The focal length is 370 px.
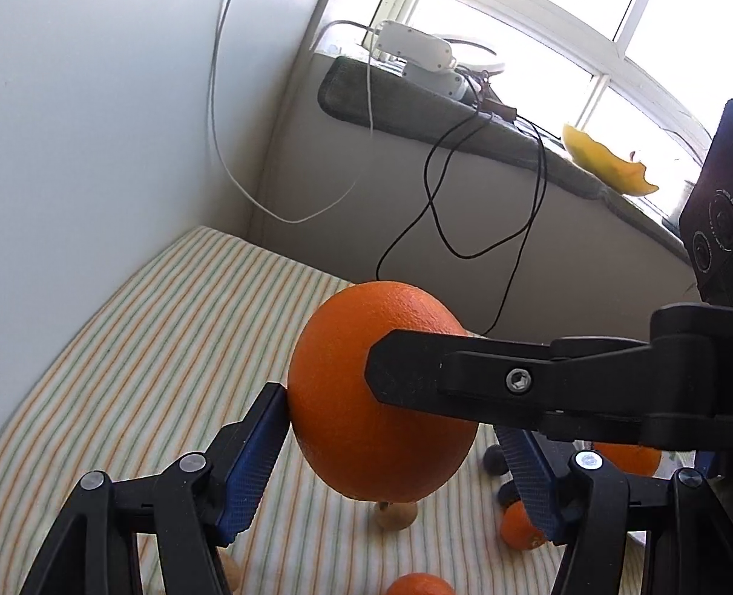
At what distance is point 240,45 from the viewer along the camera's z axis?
0.273 m

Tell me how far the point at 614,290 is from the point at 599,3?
1064 millimetres

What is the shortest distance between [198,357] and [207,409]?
44 mm

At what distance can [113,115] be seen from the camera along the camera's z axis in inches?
6.68

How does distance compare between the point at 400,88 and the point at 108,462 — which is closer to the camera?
the point at 108,462

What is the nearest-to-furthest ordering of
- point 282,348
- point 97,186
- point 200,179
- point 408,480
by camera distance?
point 408,480 → point 97,186 → point 282,348 → point 200,179

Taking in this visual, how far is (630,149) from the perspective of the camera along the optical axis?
3.345 ft

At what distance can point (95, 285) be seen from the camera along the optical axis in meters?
0.222

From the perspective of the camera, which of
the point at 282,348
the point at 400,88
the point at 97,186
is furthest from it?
the point at 400,88

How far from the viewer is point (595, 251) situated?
19.88 inches

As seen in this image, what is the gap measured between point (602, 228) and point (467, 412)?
0.550 m

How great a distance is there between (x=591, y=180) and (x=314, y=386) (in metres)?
0.521

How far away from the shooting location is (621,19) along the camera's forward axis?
76.5 cm

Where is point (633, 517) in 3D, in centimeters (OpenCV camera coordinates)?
(5.4, 4.7, 5.2)

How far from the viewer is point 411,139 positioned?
1.496 ft

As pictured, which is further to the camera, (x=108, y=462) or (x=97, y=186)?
(x=97, y=186)

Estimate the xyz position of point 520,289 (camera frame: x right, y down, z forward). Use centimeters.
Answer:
(25.0, -1.2, 56.5)

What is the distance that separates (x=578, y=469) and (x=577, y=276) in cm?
56.1

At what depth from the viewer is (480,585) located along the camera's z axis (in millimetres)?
173

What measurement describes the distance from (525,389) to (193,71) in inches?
12.01

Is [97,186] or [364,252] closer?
[97,186]

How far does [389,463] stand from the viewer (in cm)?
9.1

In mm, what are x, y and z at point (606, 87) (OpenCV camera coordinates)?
(812, -724, 923)
